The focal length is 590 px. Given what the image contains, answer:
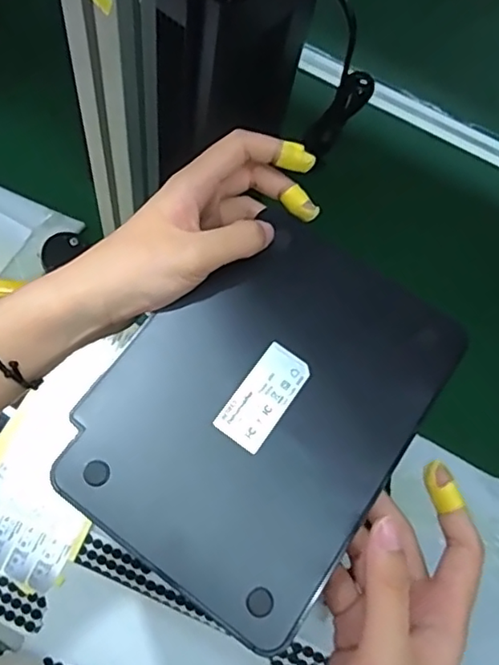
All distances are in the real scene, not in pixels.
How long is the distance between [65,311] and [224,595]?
0.507ft

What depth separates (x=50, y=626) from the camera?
550 mm

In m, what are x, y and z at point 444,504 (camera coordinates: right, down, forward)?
(0.095, 0.084, 0.301)

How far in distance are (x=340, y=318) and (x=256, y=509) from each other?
10.7cm

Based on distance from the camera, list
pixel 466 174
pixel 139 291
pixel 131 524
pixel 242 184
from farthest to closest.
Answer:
pixel 466 174, pixel 242 184, pixel 139 291, pixel 131 524

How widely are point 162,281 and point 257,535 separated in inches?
5.12

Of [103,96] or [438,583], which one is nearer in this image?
[438,583]

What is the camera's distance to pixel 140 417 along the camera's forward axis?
0.288 m

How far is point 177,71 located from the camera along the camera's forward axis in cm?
46.9

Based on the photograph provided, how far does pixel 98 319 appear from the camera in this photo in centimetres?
30.3

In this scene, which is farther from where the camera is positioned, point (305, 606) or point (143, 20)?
point (143, 20)

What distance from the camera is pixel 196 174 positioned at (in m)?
0.310

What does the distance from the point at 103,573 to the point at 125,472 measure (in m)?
0.353

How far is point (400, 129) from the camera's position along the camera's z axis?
2.754ft

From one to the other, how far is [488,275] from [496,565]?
43.9cm

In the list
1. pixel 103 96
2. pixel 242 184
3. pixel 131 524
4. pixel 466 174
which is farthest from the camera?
pixel 466 174

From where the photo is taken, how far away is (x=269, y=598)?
26.7 centimetres

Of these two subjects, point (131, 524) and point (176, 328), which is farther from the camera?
point (176, 328)

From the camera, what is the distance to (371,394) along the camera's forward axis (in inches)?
11.92

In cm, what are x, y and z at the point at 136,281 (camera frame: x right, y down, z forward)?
(-5.7, -2.5, 29.3)

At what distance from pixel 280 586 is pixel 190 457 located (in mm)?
70

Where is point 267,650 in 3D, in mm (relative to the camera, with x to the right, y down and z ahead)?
(7, 138, 261)

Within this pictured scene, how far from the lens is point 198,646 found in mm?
561
